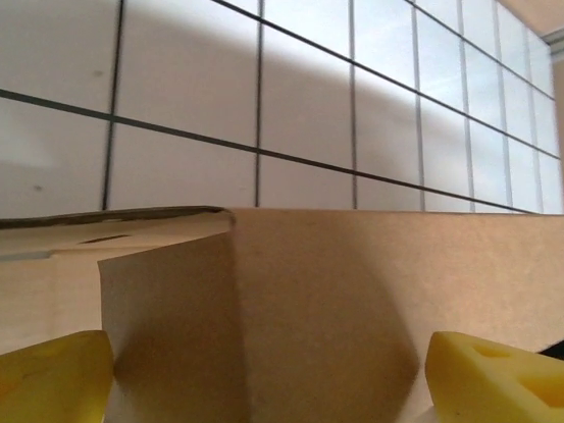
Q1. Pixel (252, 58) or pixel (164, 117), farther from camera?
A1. pixel (252, 58)

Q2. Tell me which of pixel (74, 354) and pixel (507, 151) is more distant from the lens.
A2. pixel (507, 151)

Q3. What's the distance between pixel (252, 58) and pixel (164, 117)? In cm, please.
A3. roughly 8.6 cm

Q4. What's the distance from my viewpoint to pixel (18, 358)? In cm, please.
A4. roughly 7.5 cm

